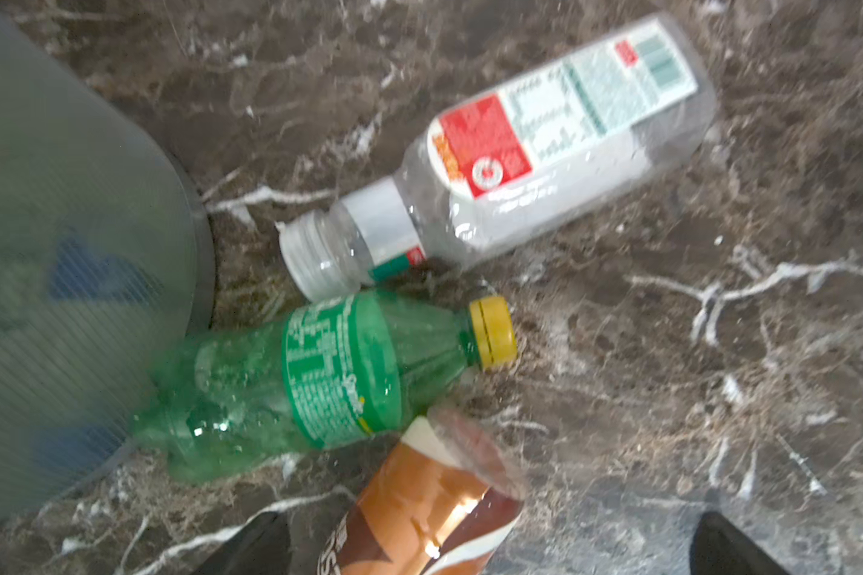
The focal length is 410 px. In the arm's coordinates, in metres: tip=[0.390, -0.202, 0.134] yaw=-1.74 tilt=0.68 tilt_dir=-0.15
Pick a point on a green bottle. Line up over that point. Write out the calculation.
Green bottle: at (334, 375)
Going straight down, the gripper lands at: (491, 486)
Offset right in the picture ≈ -0.061 m
Offset up in the picture ≈ 0.038 m
Picture right, in the arm's axes = (cos(yaw), sin(yaw)) = (cos(-1.74), sin(-1.74)) = (-0.168, -0.986)
Picture up, in the arm's axes = (-sin(yaw), cos(yaw)) = (0.986, -0.168)
Move = offset right × picture right + offset up × picture up = -0.061 × (-0.168, -0.986) + 0.038 × (0.986, -0.168) = (0.048, 0.054) m
Goal = tip + move = (0.390, -0.202) + (0.048, 0.054) = (0.438, -0.148) m
Distance to move = √(0.048² + 0.054²) = 0.072 m
Lined up to begin with (within 0.02 m)? 0.072 ≥ 0.02, so no
